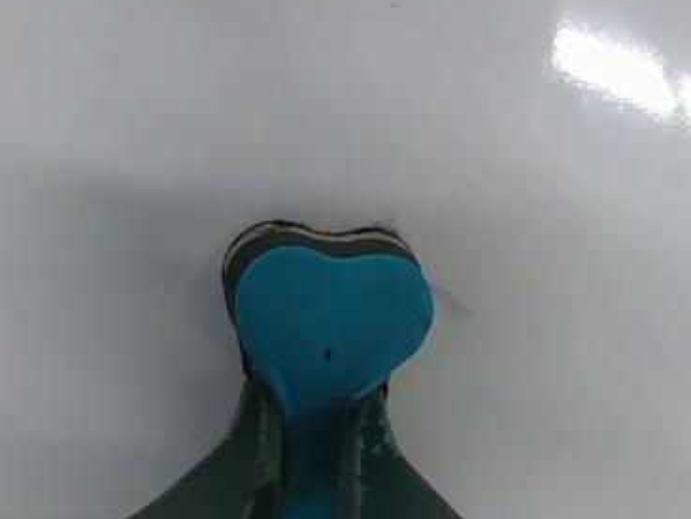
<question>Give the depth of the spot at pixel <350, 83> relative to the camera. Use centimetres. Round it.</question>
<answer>13</answer>
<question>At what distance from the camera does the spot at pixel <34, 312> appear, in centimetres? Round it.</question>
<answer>13</answer>
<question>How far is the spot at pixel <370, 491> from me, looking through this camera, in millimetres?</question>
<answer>88</answer>
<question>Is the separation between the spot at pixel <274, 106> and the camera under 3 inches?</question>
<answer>No.</answer>
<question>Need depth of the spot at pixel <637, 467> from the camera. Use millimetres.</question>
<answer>147</answer>
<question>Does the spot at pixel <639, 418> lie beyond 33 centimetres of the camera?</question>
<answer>No.</answer>
